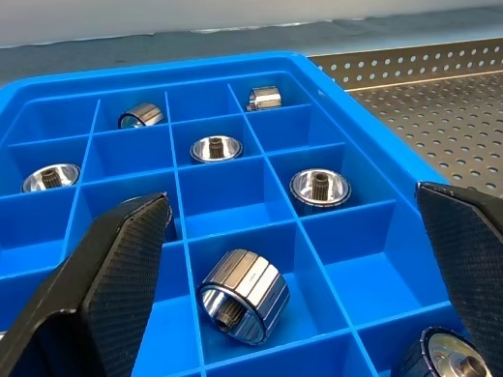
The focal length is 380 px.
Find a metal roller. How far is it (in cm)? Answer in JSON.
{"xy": [243, 295], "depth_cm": 16.4}
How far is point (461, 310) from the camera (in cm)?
8.3
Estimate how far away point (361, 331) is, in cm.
14.1
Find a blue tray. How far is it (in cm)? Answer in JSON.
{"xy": [357, 263], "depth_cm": 22.0}
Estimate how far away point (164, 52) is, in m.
0.536
